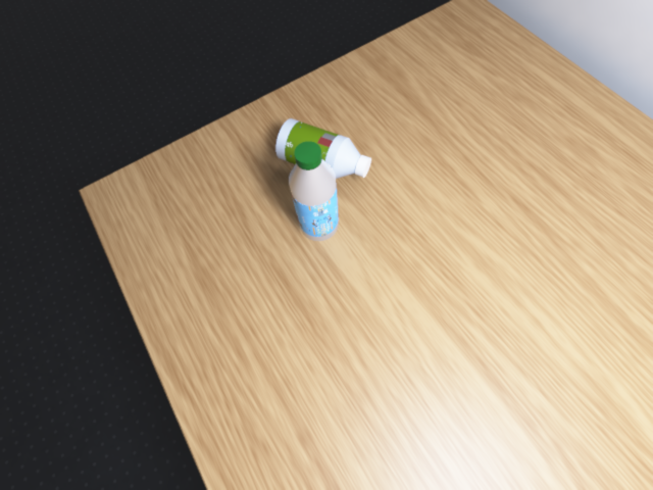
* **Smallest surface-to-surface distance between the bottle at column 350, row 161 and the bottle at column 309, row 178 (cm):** 3.9 cm
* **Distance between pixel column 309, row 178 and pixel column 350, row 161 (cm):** 14.0 cm
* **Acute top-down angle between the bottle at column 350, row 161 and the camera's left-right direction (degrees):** 26 deg
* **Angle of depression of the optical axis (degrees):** 65 deg
